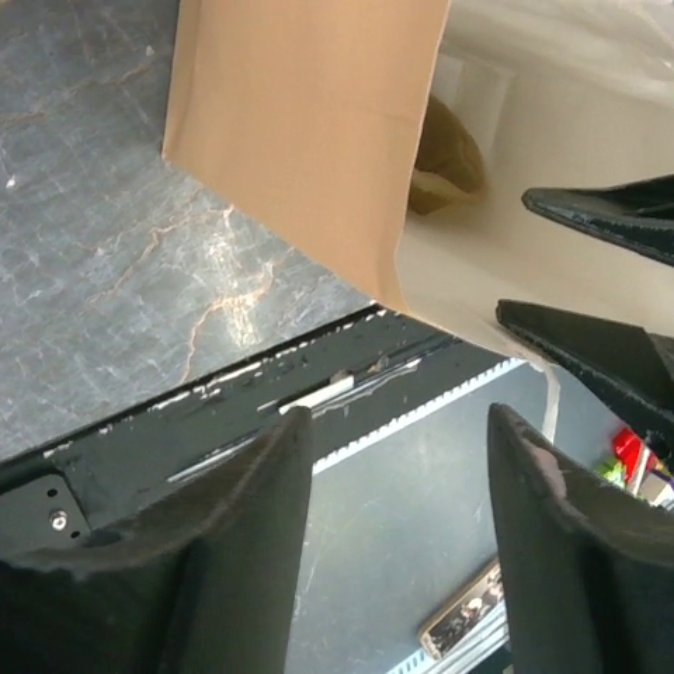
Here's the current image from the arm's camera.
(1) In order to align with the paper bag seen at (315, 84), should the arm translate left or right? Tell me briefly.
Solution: The paper bag seen at (315, 84)? left.
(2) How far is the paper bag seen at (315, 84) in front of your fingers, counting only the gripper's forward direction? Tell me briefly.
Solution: Approximately 5.0 inches.
